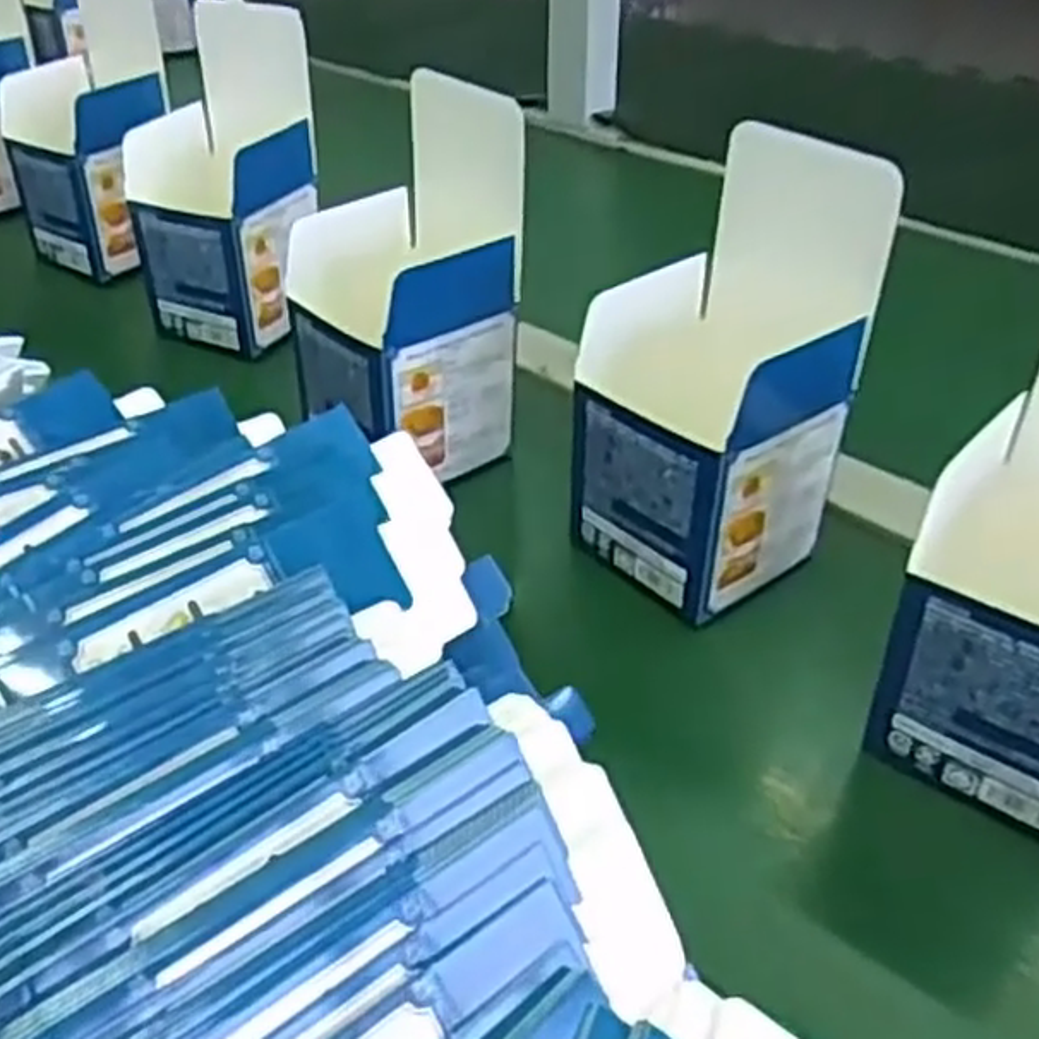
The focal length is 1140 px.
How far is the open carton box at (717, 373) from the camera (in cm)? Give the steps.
Edge pixels: (784, 128), (659, 599)
True size: about 20.5 cm
Size in pixels = sqrt((784 - 659)^2 + (599 - 128)^2) = 487 px
Depth = focal length * true size / size in pixels = 1140 * 20.5 / 487 = 48.0 cm
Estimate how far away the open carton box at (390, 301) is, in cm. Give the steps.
Edge pixels: (466, 81), (439, 481)
True size: about 19.9 cm
Size in pixels = sqrt((466 - 439)^2 + (481 - 81)^2) = 401 px
Depth = focal length * true size / size in pixels = 1140 * 19.9 / 401 = 56.6 cm
